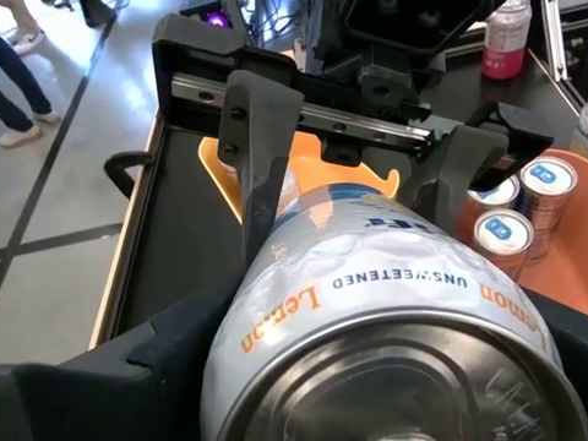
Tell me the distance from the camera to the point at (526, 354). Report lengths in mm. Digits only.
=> 62
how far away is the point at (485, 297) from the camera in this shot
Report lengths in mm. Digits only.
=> 67
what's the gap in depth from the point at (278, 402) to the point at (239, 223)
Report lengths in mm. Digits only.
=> 553
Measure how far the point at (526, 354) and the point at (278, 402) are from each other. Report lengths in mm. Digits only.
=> 42
